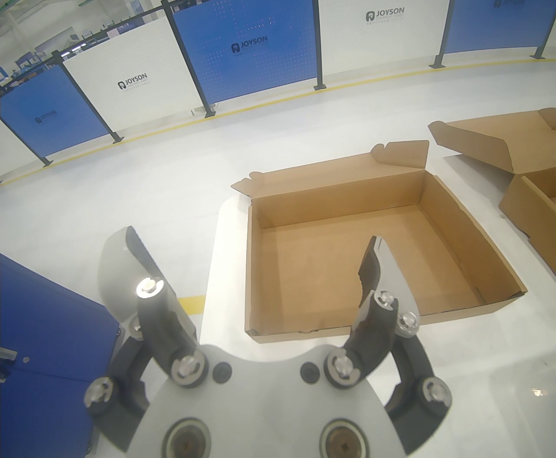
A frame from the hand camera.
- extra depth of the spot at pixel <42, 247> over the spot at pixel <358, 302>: 1.5 meters.
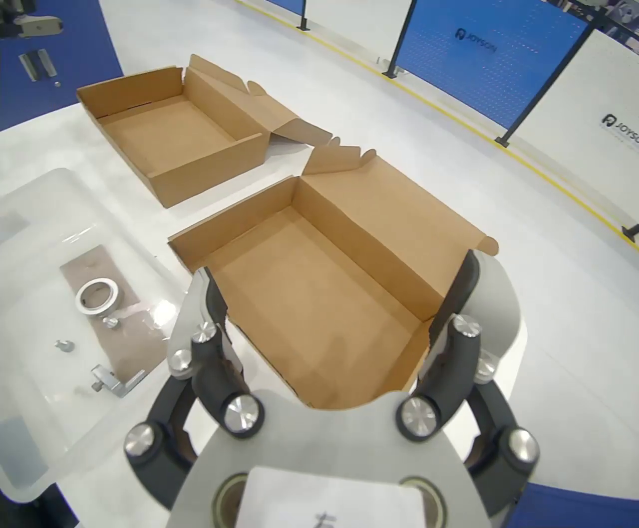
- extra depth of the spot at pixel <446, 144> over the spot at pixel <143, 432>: 2.1 meters.
